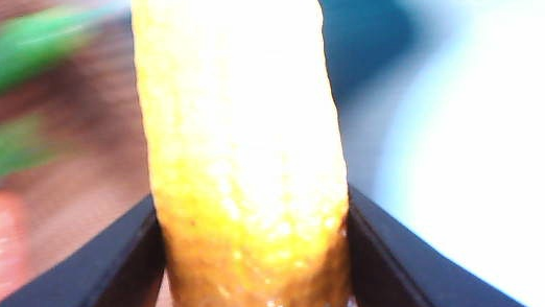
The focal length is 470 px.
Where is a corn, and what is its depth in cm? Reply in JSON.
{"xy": [240, 146], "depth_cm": 8.7}
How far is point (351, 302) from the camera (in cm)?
10.3
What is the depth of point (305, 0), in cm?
10.0
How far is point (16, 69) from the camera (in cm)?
28.3
